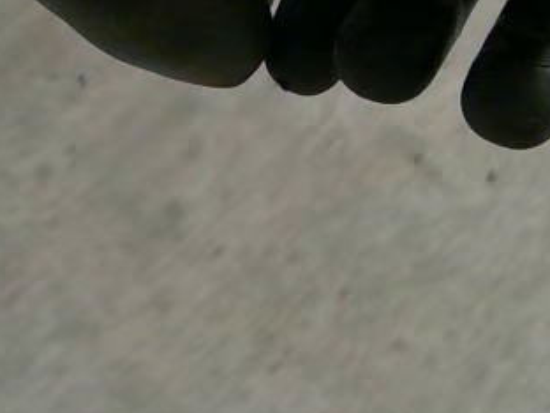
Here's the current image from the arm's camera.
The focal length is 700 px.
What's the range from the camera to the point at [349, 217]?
approx. 21.7 in
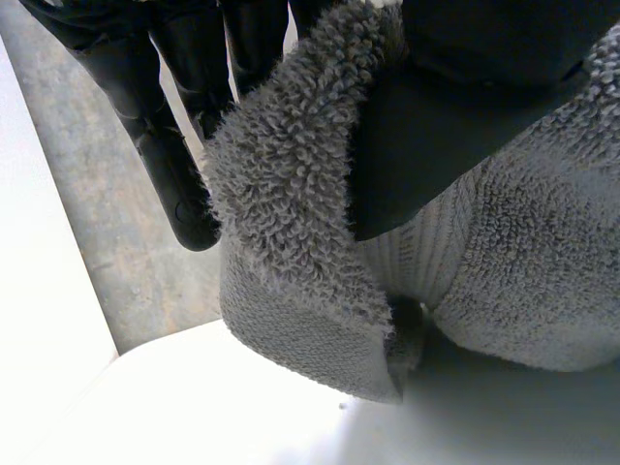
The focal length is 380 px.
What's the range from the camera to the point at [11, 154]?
approx. 19.8 in
